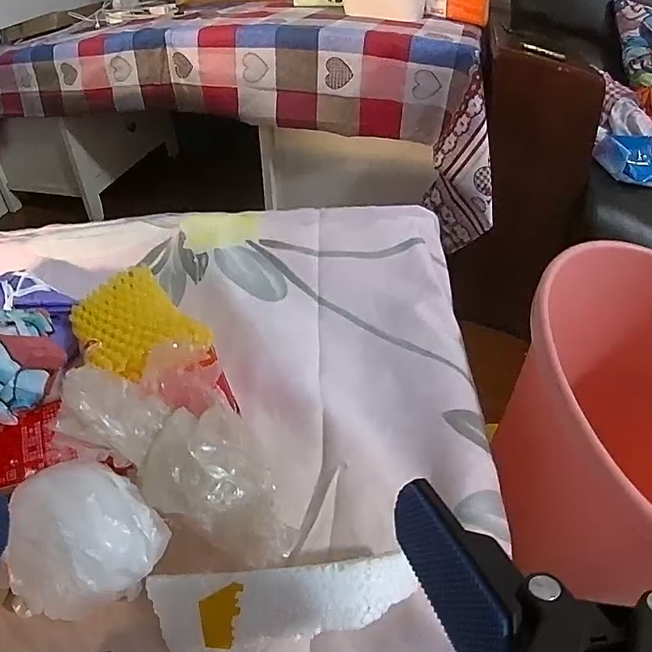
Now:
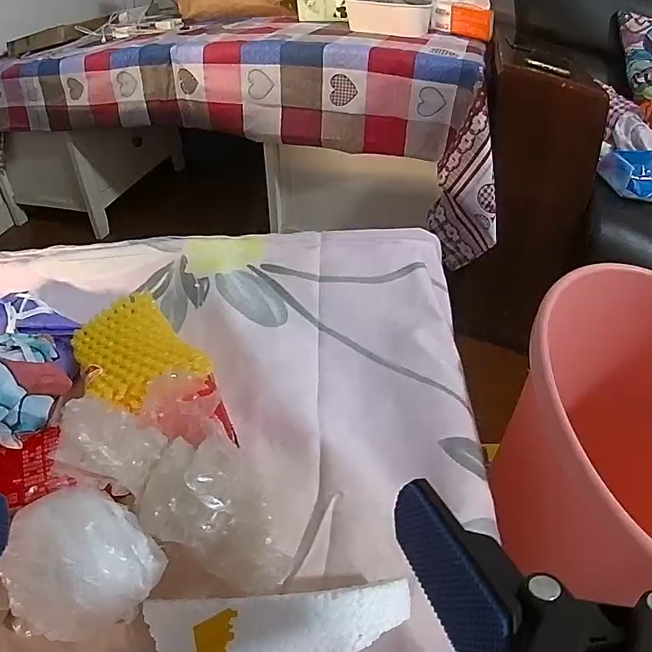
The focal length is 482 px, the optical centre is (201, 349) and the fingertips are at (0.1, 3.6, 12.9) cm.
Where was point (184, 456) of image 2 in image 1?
[187, 425]
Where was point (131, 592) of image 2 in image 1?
[134, 566]
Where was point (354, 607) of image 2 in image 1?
[362, 579]
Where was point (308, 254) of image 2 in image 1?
[307, 229]
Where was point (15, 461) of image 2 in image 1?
[12, 437]
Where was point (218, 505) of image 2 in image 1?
[222, 475]
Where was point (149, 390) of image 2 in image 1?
[149, 361]
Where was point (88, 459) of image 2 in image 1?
[89, 429]
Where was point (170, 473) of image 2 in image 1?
[173, 442]
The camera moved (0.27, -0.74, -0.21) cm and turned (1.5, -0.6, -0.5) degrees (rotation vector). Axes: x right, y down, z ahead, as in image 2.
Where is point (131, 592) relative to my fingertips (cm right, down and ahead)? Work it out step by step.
Same point in image 1: (134, 566)
Lens distortion: too large to triangulate
Depth ≈ 15.5 cm
Right of the camera ≈ -2.5 cm
Down from the camera ≈ 8.7 cm
From the fingertips = (right, down, depth) - fingertips = (-2.5, 8.7, 15.5) - (0.1, 3.6, 12.9) = (-2.6, 5.1, 2.6) cm
Would the fingertips close on that exact spot? no
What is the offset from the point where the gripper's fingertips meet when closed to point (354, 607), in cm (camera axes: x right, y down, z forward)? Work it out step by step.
Same point in image 1: (362, 579)
Lens distortion: too large to triangulate
Depth ≈ 14.8 cm
Right of the camera ≈ 5.5 cm
Down from the camera ≈ 9.2 cm
From the fingertips = (right, down, depth) - fingertips = (5.5, 9.2, 14.8) - (0.1, 3.6, 12.9) = (5.4, 5.6, 1.9) cm
Would the fingertips close on that exact spot? no
